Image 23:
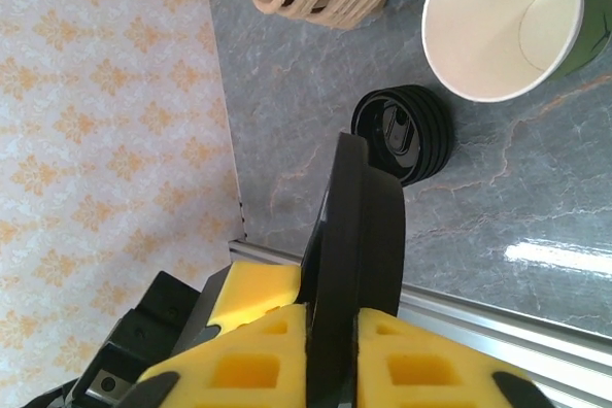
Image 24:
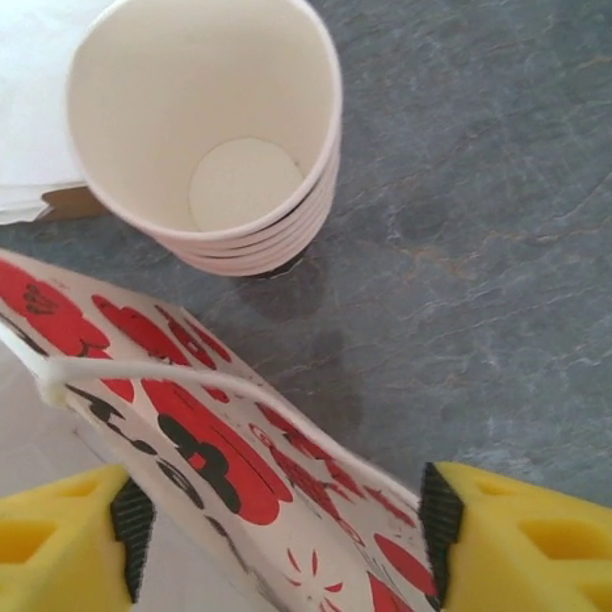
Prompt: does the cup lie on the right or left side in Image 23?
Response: right

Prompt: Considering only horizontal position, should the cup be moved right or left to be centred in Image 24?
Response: right

